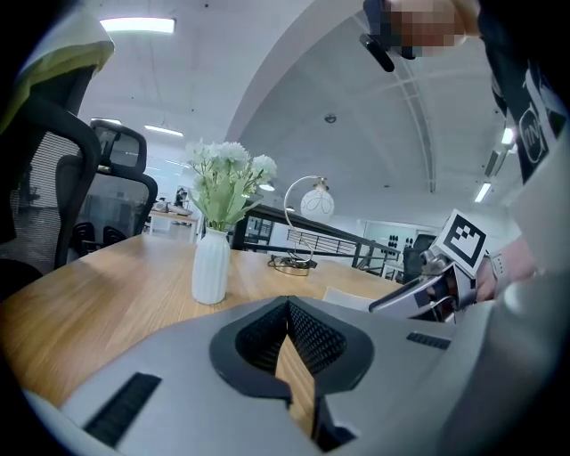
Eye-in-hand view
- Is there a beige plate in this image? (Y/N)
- N
- Roughly how far is the vase at pixel (x=211, y=264) from the point at (x=326, y=124) in the actual scene, in m? Roughly is fine.
- 3.5 m
- Not the pixel distance, the real one: how far is the point at (x=311, y=144) from the point at (x=301, y=321), in m? Roughly is fine.
- 4.0 m
- Depth comparison between the point at (x=181, y=170) and the point at (x=178, y=215): which is farther?
- the point at (x=181, y=170)
